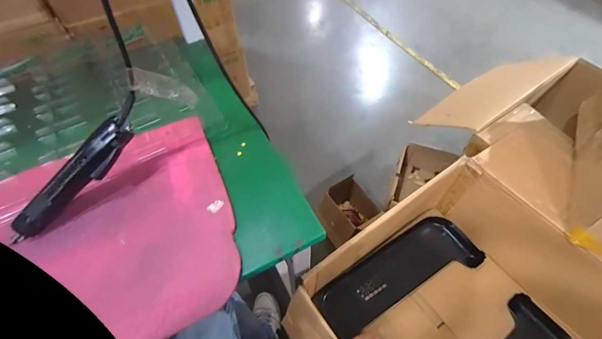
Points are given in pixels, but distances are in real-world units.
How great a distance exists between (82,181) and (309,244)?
0.322m

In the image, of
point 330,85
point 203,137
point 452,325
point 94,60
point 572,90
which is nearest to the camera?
point 203,137

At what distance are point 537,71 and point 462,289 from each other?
2.426 ft

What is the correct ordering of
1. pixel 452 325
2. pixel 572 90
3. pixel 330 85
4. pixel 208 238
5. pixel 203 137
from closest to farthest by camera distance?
1. pixel 208 238
2. pixel 203 137
3. pixel 452 325
4. pixel 572 90
5. pixel 330 85

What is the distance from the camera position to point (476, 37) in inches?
79.50

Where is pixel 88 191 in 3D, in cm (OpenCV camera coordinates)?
(-32.5, 3.3, 45.6)

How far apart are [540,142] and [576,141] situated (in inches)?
3.68

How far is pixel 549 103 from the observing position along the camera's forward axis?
1.099m

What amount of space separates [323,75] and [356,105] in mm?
352

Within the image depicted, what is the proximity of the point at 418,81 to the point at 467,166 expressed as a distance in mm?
1104

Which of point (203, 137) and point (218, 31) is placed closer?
point (203, 137)

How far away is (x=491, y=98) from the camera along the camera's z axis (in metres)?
0.961

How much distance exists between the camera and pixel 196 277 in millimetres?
376

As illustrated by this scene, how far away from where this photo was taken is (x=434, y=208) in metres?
0.977

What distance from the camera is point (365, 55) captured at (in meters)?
1.997

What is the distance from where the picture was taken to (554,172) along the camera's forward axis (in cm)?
77.6

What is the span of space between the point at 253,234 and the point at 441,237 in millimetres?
697

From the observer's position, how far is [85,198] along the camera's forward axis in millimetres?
448

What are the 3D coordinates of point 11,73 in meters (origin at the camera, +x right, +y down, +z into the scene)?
(-0.618, -0.205, 0.637)

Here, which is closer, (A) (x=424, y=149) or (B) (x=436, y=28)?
(A) (x=424, y=149)

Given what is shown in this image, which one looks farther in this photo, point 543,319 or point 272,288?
point 272,288

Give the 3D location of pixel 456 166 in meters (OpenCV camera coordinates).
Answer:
(0.412, -0.008, 0.788)

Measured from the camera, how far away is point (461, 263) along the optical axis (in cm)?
86.3
